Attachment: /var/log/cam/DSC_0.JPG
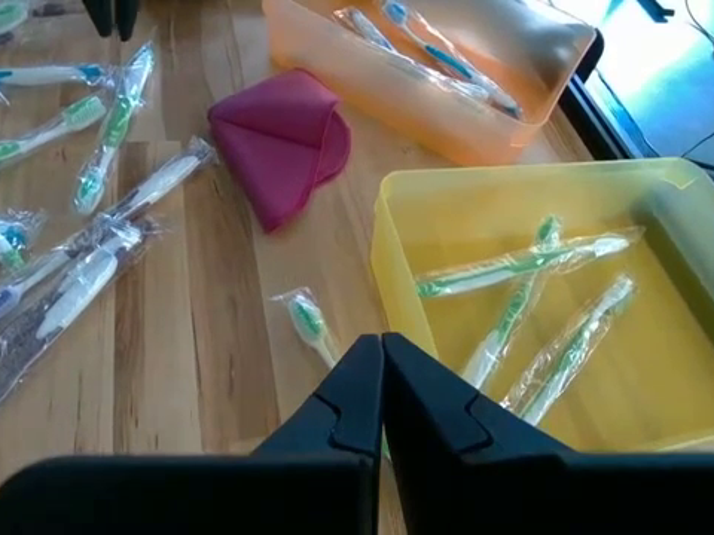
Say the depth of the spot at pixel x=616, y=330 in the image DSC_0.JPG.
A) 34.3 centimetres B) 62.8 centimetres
A) 34.3 centimetres
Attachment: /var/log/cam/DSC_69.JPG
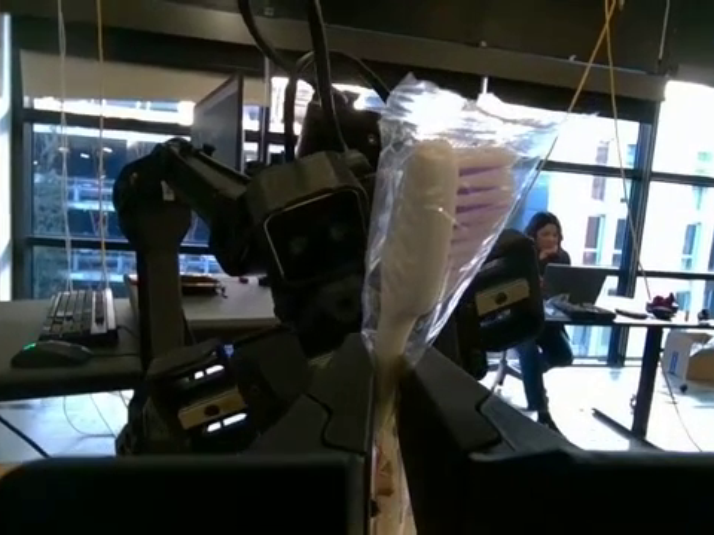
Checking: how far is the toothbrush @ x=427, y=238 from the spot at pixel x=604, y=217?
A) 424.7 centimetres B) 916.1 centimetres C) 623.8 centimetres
A) 424.7 centimetres
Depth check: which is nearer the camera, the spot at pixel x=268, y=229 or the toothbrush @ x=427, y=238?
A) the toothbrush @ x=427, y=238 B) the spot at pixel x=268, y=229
A) the toothbrush @ x=427, y=238
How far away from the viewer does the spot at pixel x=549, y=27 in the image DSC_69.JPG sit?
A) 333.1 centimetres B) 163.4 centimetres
A) 333.1 centimetres
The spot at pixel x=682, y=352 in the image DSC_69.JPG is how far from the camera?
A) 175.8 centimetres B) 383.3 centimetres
B) 383.3 centimetres
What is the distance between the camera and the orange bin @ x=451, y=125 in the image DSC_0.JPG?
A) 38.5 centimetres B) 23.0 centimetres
A) 38.5 centimetres
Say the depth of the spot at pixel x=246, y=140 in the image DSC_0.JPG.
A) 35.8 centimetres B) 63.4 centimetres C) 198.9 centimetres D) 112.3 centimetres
A) 35.8 centimetres
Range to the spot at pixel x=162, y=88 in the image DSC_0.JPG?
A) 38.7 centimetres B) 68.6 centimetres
A) 38.7 centimetres
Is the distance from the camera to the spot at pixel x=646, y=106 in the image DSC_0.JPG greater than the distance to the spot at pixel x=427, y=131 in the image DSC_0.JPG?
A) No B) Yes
B) Yes
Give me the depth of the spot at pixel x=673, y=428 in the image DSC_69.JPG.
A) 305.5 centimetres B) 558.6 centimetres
A) 305.5 centimetres
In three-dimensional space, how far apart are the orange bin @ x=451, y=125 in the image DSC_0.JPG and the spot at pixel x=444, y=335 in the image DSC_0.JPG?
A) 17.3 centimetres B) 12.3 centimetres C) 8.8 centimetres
A) 17.3 centimetres
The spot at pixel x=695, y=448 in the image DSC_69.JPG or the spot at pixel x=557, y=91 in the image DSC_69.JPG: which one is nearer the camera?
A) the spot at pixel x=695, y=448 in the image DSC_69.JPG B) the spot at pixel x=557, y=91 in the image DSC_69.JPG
A) the spot at pixel x=695, y=448 in the image DSC_69.JPG
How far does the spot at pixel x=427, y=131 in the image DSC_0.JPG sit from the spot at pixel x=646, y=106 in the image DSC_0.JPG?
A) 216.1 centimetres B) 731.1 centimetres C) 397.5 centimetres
A) 216.1 centimetres
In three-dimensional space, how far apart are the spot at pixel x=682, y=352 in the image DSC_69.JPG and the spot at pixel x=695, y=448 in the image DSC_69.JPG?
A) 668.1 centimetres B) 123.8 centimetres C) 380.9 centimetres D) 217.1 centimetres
B) 123.8 centimetres
